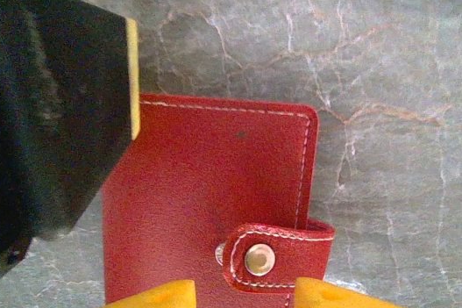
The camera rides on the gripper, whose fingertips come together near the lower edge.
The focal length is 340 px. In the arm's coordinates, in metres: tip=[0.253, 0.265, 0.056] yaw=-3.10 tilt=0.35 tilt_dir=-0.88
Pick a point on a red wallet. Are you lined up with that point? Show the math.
Red wallet: at (213, 178)
Spot straight below the gripper: (252, 271)
Offset right in the image: about -0.017 m
Offset up in the image: about 0.027 m
Image right, in the arm's axes = (cos(yaw), sin(yaw)) = (cos(-3.10), sin(-3.10)) = (-0.999, -0.042)
Image up, in the arm's axes = (-sin(yaw), cos(yaw)) = (0.042, -0.999)
Move = offset right * image right + offset up * image up = -0.017 * (-0.999, -0.042) + 0.027 * (0.042, -0.999) = (0.018, -0.026) m
Goal = tip + move = (0.253, 0.265) + (0.018, -0.026) = (0.271, 0.239) m
Distance to move = sqrt(0.018^2 + (-0.026)^2) = 0.032 m
Lined up (within 0.02 m)? 0.032 >= 0.02, so no
